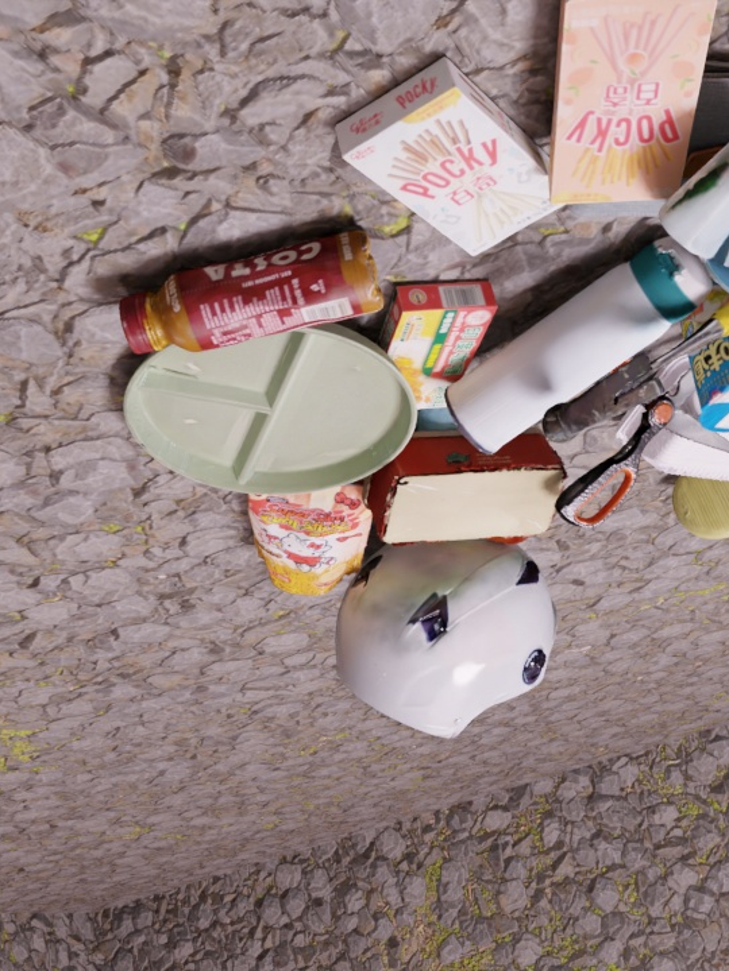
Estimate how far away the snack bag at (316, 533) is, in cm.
120.6
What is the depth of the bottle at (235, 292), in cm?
84.9
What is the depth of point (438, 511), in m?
1.22
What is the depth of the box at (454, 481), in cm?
110.3
